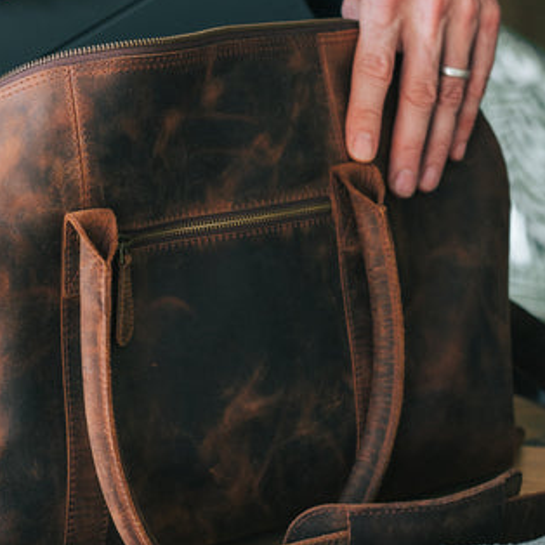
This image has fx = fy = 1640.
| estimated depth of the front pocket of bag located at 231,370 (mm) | 913 |
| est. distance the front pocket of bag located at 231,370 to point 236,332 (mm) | 22 |
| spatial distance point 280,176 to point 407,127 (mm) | 88 |
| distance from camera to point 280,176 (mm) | 923 |
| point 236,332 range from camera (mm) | 912 |
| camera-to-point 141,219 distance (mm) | 889 |
